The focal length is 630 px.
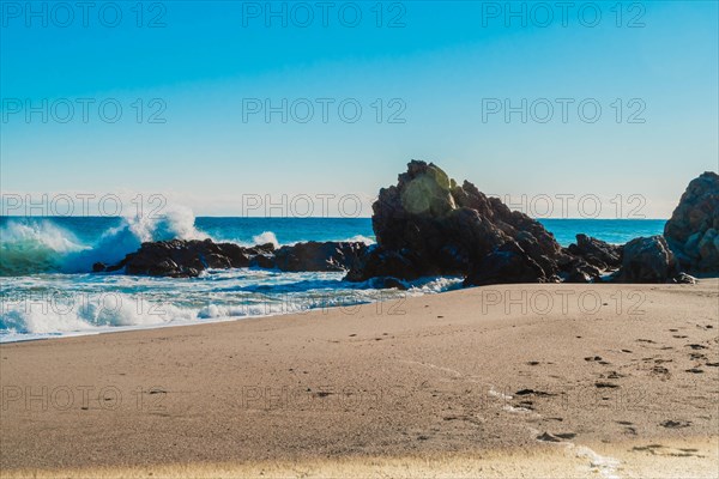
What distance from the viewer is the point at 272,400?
22.9ft

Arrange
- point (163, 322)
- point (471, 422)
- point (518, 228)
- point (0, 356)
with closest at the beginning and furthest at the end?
point (471, 422), point (0, 356), point (163, 322), point (518, 228)

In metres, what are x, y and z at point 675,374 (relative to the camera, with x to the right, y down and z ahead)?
(3.98, 1.70, 7.90)

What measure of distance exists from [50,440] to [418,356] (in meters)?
5.09

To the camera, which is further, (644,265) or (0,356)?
(644,265)

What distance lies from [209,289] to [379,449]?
19.5 metres

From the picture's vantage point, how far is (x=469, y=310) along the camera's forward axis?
14.9m

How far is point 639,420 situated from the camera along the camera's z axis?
6.09 m

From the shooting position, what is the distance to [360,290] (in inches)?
931

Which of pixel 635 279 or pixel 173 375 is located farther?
pixel 635 279

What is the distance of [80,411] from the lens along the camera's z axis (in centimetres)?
675

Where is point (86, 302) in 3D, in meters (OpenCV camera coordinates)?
(-7.06, 1.63, 16.22)

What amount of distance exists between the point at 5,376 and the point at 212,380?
3102 mm

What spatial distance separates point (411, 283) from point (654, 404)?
65.3ft

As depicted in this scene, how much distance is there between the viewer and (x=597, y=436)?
563 centimetres

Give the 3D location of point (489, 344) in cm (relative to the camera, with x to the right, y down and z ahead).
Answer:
(210, 169, 1009)

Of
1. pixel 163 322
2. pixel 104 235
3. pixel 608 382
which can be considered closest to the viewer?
pixel 608 382

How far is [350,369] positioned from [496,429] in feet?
9.69

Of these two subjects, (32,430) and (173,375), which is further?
(173,375)

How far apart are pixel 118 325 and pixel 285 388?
8791 millimetres

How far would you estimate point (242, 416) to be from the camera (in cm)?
639

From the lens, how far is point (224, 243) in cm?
3884

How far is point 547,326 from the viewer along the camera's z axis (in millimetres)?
11641
